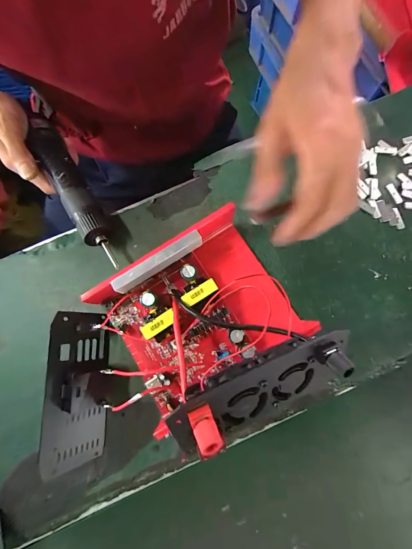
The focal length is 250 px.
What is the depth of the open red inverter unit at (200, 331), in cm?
21.2
